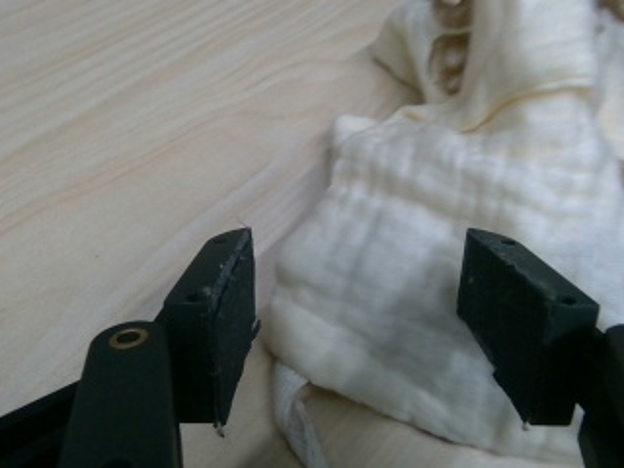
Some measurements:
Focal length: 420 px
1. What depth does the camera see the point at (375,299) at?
3.7 inches.
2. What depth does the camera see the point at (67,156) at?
5.6 inches.
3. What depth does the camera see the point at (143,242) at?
5.1 inches.
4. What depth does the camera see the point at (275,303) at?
4.0 inches.
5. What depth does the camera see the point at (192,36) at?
6.8 inches.
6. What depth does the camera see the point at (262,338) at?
4.7 inches.
